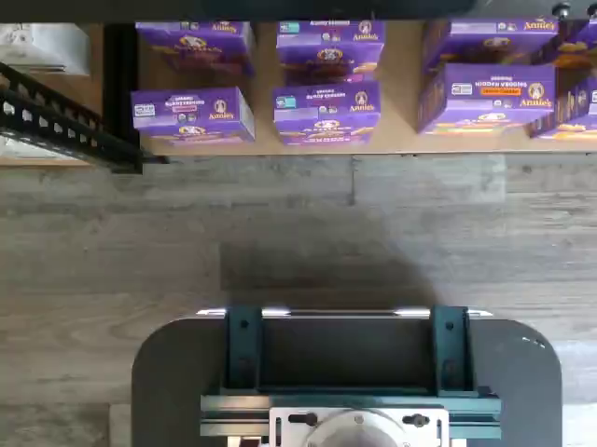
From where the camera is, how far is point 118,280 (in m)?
1.003

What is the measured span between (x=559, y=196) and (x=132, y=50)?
2.467ft

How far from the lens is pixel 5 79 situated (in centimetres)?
57.5

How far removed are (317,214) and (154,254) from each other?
29.9 cm

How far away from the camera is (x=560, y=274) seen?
985mm

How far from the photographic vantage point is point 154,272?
1001mm

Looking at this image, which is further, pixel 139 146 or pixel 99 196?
pixel 99 196

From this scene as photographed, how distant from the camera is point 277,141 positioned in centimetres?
91.6

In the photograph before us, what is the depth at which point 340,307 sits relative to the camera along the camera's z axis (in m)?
0.993

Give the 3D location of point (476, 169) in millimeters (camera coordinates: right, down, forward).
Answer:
(297, -113, 986)

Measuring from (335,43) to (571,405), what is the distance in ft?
2.421

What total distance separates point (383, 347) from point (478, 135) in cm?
42.8

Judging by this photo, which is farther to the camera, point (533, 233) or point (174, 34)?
point (533, 233)

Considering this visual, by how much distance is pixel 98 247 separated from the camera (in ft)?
3.292

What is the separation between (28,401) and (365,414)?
0.711 meters

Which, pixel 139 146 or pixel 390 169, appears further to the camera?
pixel 390 169

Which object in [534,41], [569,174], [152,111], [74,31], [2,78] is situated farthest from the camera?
[569,174]

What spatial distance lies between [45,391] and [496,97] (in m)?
0.892

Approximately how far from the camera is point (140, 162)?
0.968 meters

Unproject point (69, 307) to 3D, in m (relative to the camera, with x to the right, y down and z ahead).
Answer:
(-0.422, 0.132, 1.008)

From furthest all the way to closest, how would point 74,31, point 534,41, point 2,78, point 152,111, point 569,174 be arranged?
point 569,174 → point 74,31 → point 534,41 → point 152,111 → point 2,78

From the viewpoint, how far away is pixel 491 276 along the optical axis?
988 mm

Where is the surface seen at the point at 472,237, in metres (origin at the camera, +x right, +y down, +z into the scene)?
(0.291, 0.007, 0.987)
